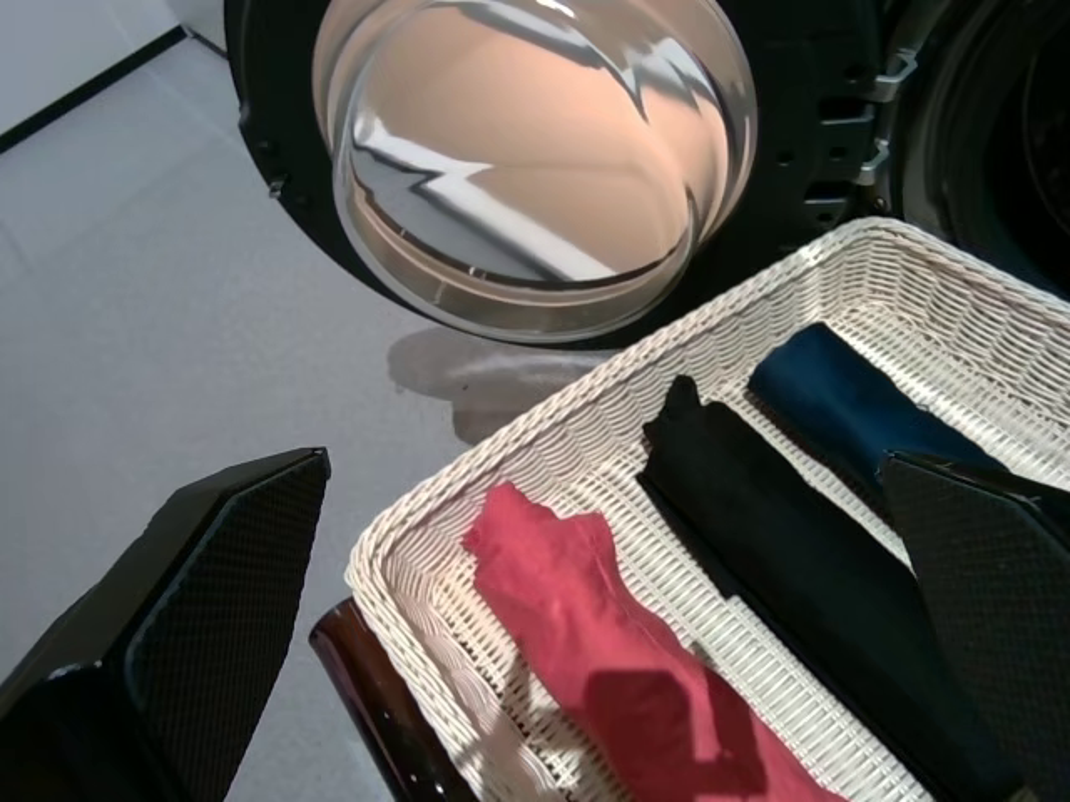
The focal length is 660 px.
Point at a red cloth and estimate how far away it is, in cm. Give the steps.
Pixel: (601, 654)
Edges: (575, 725), (676, 639)
Span in pixels = √((676 − 575)² + (725 − 639)²) = 133 px
Actual span ≈ 6.7 cm
Distance from the camera = focal length × actual span / span in pixels = 660 × 6.7 / 133 = 33.2 cm
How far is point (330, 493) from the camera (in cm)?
84.6
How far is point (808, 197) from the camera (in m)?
0.454
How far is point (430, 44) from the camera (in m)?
0.382
